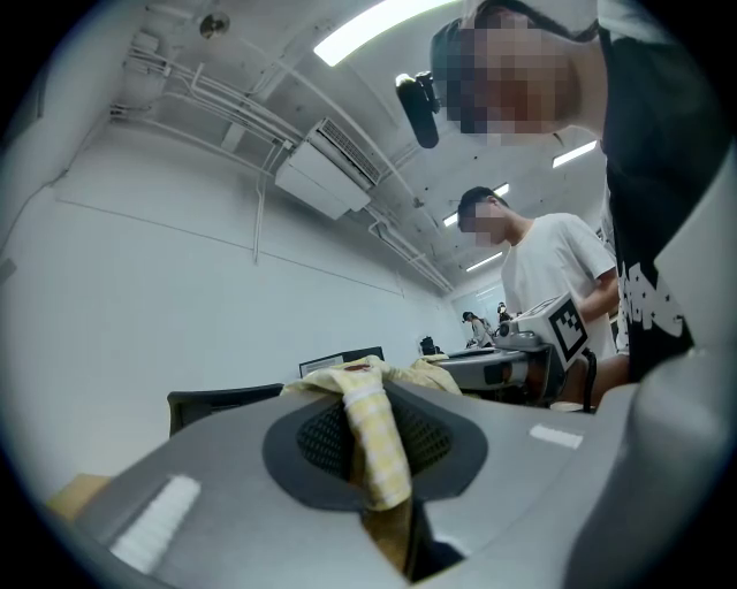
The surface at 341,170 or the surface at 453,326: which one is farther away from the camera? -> surface at 453,326
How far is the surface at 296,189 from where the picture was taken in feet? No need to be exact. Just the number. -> 5
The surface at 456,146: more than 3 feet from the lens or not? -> Yes.
